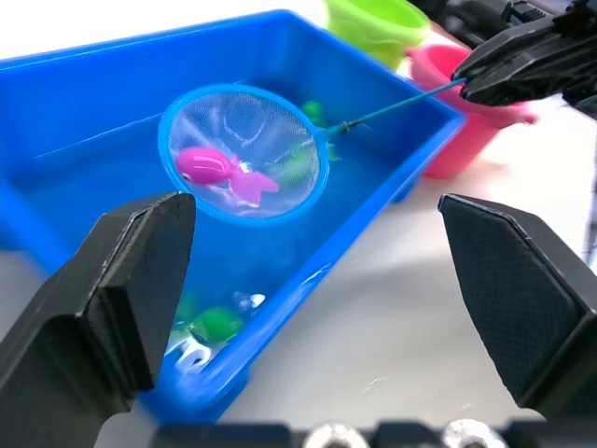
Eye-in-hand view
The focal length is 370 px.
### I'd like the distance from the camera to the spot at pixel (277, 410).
6.9 inches

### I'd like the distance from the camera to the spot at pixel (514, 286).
2.7 inches

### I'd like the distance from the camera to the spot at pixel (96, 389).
2.4 inches

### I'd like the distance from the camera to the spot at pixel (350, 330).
8.6 inches

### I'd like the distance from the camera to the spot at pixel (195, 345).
6.7 inches

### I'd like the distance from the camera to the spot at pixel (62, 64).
7.6 inches

